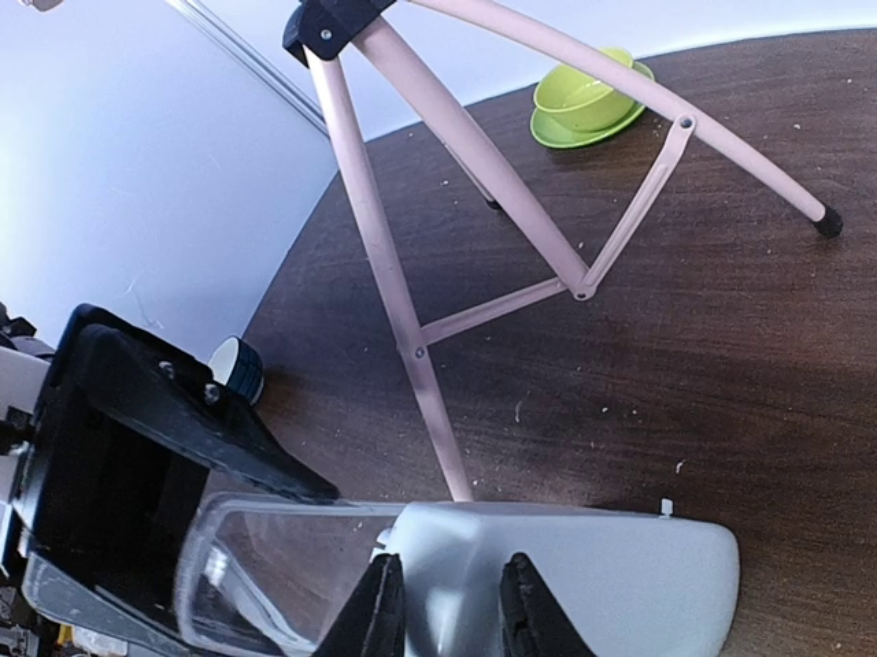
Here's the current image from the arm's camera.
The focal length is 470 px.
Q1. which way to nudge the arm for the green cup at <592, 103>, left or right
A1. Right

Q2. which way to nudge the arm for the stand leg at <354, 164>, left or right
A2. Left

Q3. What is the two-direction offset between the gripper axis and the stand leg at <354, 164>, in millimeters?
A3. Left by 40 mm, up by 75 mm

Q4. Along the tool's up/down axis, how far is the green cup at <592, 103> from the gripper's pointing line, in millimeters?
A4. Up by 123 mm

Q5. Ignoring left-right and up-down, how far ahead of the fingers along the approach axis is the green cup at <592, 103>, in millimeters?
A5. 379 mm

